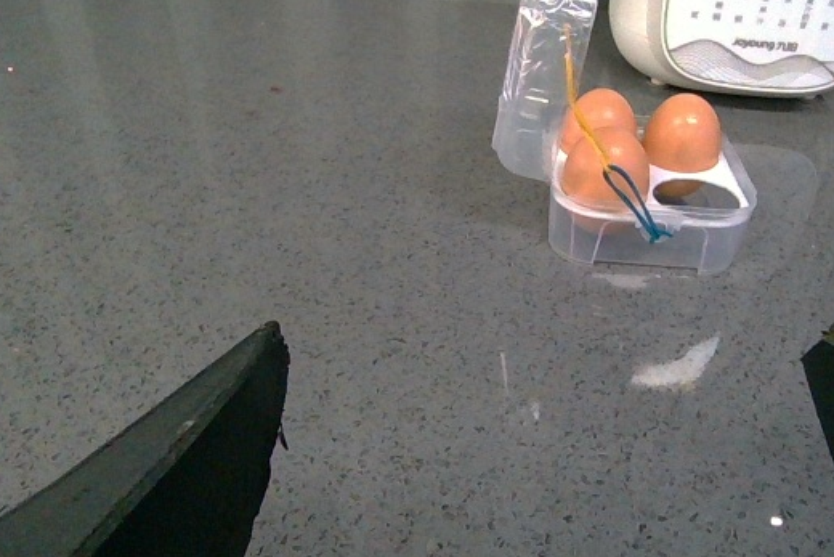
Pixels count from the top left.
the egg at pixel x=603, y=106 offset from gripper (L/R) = 5 cm to the right
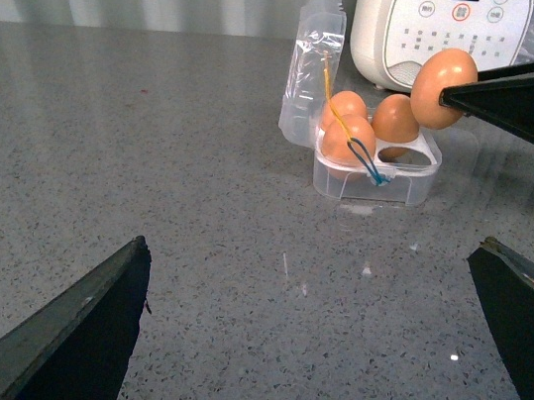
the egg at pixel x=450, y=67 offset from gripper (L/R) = 11 cm to the right
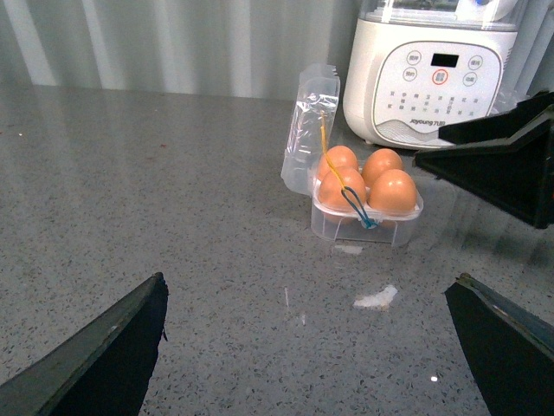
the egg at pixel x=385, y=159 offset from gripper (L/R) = 10 cm to the right
